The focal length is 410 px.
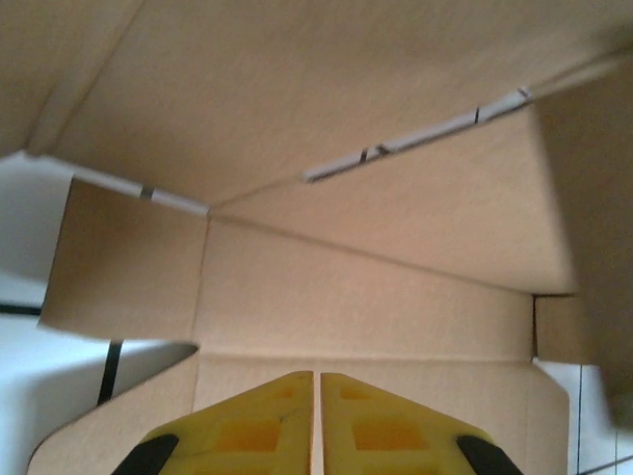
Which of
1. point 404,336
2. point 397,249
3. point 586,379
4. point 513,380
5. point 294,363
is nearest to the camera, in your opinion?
point 294,363

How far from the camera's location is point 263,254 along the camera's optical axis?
0.171 m

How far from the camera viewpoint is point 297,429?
66 mm

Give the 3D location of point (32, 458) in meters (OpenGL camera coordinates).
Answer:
(-0.084, -0.065, -0.118)

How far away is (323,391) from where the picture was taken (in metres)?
0.079

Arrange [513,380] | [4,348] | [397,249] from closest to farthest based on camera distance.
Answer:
[4,348]
[397,249]
[513,380]

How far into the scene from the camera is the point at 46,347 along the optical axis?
0.400ft

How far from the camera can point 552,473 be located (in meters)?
0.328

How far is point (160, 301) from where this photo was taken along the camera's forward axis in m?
0.144

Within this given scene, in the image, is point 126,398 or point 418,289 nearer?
point 126,398

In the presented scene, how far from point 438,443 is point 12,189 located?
131mm

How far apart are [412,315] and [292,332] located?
3.21 inches

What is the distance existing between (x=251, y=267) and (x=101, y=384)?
0.067 metres

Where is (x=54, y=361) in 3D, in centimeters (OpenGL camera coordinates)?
(-8.0, -3.8, -12.3)

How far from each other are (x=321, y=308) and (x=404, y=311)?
59mm

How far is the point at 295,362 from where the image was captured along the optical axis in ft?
0.587

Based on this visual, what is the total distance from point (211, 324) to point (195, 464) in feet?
0.332

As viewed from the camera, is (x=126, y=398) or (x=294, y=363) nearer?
(x=126, y=398)

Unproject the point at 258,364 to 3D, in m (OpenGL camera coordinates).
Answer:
(-0.024, -0.052, -0.167)

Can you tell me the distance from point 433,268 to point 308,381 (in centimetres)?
16.7

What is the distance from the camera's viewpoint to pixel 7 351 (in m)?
0.116

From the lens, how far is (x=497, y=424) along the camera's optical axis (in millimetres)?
280
